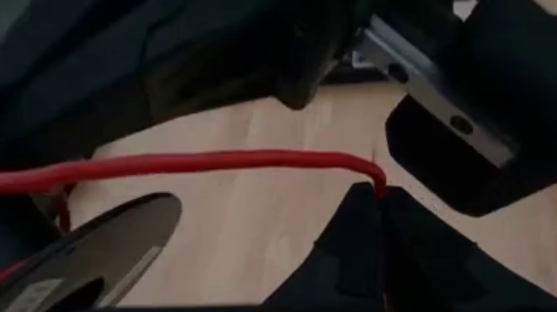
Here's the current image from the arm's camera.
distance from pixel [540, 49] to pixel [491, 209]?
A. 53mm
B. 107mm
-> A. 53mm
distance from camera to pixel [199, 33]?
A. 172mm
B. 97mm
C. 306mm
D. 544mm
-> B. 97mm
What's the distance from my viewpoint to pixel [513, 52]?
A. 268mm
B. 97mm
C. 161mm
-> B. 97mm
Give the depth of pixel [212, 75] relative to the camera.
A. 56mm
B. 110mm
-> B. 110mm
